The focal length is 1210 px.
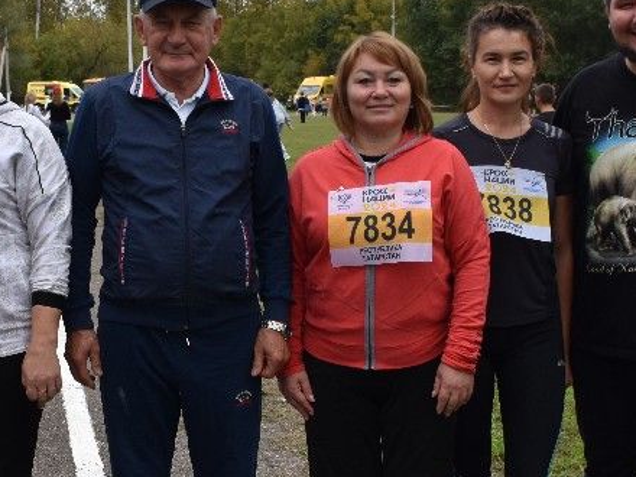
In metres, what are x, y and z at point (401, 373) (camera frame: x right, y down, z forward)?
(0.24, 0.40, 3.58)

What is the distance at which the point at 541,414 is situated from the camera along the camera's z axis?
368cm

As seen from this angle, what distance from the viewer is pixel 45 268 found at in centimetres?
341

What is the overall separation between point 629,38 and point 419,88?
0.64m

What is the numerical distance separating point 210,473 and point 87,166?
999 millimetres

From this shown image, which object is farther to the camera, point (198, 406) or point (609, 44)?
point (609, 44)

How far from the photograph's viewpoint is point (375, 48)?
364 cm

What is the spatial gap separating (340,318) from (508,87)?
0.85 meters

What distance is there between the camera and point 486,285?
3556 mm

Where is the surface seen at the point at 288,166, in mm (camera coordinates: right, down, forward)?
(-92, -213, 3650)

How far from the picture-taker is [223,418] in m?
3.56

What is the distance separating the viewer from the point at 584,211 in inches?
153

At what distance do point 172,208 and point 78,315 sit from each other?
465mm

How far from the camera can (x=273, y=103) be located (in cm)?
389

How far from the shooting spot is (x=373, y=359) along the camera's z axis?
3558mm

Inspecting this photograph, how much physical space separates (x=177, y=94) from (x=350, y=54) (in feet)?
1.84

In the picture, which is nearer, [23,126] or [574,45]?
[23,126]

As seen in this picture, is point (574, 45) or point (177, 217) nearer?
point (177, 217)

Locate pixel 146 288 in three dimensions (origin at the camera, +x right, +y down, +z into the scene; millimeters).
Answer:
(-493, 143, 3438)

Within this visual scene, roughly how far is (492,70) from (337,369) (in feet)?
3.28

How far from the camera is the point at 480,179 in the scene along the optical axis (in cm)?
374
